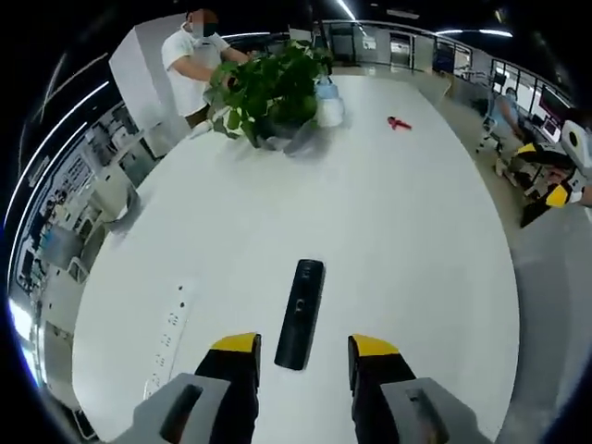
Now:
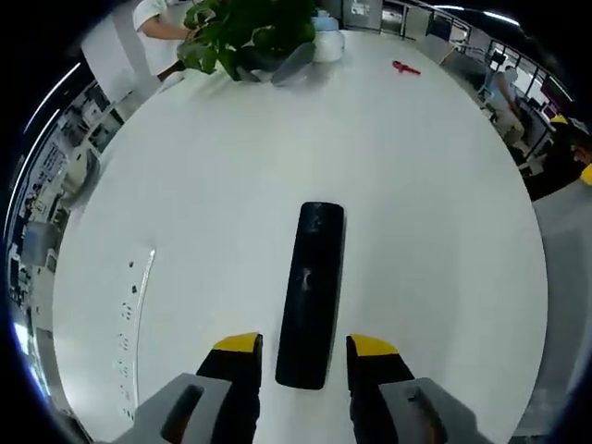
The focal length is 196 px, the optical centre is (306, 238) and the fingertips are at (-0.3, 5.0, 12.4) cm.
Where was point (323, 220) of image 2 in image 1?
[311, 271]
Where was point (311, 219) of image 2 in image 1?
[303, 270]
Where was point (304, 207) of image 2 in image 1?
[300, 262]
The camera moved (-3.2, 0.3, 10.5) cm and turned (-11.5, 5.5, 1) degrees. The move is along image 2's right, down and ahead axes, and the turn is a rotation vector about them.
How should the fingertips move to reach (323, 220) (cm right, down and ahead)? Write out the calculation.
Same point in image 1: (311, 271)
Lens distortion: small
Corrected for the turn = (311, 271) rotated by (11.5, -5.5, -1) degrees = (292, 231)
Disparity in x = 292 - 323 = -31 px
Pixels from centre = 292 - 306 = -14 px
Depth = (focal length * move right - pixels from centre * move ahead) / disparity = (196 * (-3.2) - (-14) * 10.5) / (-31) = (-627.2 - (-147)) / (-31) = -480.2 / (-31) = 15.5 cm
Right of the camera = (x - centre x) * depth / focal length = (323 - 306) * 15.5 / 196 = 1.3 cm
Down from the camera = (y - centre y) * depth / focal length = (220 - 238) * 15.5 / 196 = -1.4 cm
Offset = (right, down, depth) - fingertips = (1.3, -1.4, 15.5) - (-0.3, 5.0, 12.4) = (1.6, -6.4, 3.1) cm
If I closed now, would that point be between the fingertips? no
